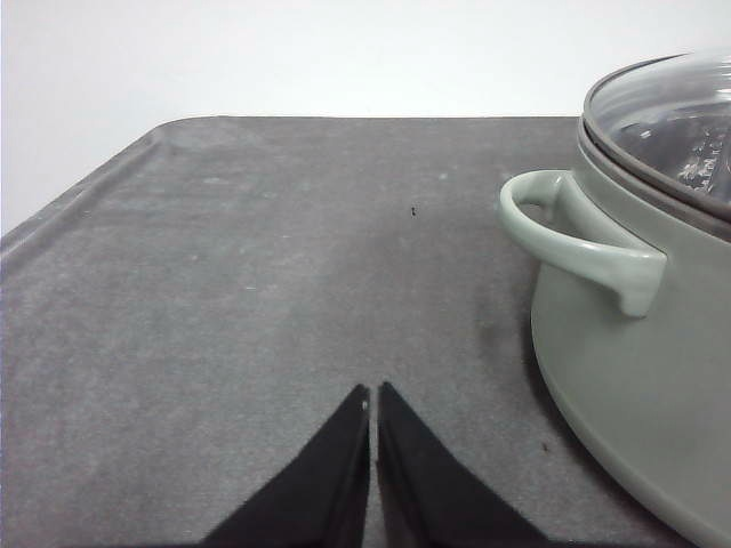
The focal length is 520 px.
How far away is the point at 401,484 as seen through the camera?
0.083 meters

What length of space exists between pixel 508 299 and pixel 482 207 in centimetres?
14.6

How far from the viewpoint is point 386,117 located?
2.365 ft

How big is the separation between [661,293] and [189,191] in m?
0.465

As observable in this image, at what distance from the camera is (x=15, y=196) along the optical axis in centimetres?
79.0

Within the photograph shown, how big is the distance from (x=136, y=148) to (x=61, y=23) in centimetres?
20.6

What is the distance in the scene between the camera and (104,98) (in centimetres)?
72.0

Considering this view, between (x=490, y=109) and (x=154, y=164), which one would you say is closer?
(x=154, y=164)

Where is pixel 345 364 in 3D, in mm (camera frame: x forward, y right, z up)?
(309, -21, -55)

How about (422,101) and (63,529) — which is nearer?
(63,529)

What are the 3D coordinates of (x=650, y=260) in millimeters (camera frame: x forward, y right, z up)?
(166, 86, 4)

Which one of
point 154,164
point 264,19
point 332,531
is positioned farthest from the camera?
point 264,19

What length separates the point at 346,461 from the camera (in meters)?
0.089

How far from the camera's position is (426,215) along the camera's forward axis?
47.2cm

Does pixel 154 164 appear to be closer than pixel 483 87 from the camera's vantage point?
Yes

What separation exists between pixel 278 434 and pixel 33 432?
0.128 meters

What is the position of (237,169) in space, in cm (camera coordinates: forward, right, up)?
(57.5, -15.8, 11.5)

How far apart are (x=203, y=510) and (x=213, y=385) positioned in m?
0.079

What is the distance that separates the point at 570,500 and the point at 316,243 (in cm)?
27.2

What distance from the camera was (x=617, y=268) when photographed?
0.169 metres

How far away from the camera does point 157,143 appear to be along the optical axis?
0.661 meters

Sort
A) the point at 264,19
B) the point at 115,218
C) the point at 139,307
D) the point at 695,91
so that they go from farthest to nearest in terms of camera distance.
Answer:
the point at 264,19, the point at 115,218, the point at 139,307, the point at 695,91

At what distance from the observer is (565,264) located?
6.86 inches
